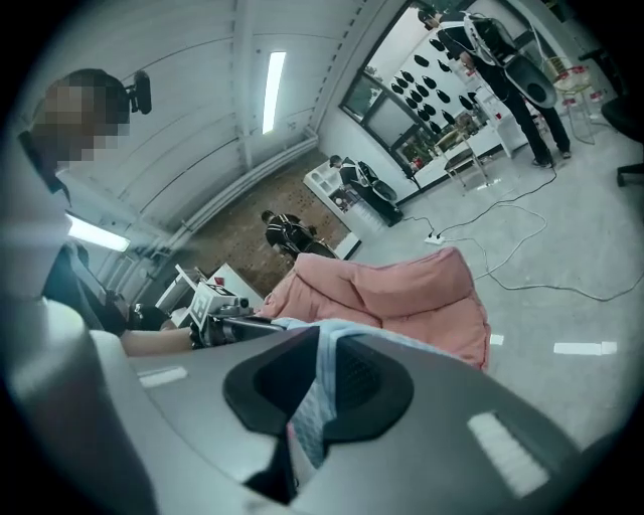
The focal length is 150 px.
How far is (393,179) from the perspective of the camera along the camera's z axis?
2913 mm

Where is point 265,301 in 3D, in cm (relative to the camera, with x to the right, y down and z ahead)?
(-28.0, 22.7, 64.5)

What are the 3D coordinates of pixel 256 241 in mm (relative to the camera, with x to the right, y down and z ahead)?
(-1306, -183, 2659)

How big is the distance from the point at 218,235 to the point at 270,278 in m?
1.240

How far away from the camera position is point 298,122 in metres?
2.619

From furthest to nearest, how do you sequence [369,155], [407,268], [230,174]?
[369,155] > [230,174] > [407,268]

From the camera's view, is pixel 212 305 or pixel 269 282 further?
pixel 269 282

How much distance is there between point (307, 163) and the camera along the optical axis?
3320 mm

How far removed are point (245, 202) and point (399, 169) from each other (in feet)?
10.560

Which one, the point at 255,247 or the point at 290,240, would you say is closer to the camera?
the point at 290,240

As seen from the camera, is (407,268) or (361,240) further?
(361,240)

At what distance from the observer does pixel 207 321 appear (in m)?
0.193

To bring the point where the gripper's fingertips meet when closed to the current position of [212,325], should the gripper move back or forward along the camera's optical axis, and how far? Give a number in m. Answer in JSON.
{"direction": "forward", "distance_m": 0.088}

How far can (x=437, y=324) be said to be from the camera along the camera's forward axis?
0.381m

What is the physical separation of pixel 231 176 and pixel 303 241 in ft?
6.954

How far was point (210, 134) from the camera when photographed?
4.677ft

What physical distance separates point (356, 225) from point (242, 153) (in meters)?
2.601

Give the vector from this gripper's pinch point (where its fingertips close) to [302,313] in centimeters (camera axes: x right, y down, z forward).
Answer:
(-9.5, 21.1, 50.9)

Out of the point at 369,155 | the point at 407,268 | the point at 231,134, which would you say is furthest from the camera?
the point at 369,155

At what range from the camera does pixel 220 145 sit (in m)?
1.728

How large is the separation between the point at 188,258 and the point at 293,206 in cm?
224.6

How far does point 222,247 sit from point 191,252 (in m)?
0.608

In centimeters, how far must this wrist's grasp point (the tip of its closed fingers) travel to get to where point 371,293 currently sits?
49.8

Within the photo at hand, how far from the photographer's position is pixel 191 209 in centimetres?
220.0

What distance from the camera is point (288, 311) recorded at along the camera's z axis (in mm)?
600

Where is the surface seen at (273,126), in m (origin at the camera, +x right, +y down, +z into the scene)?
(-0.797, -1.885, 1.815)

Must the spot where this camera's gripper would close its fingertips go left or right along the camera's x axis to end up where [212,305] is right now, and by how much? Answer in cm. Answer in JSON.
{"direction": "left", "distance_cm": 18.0}
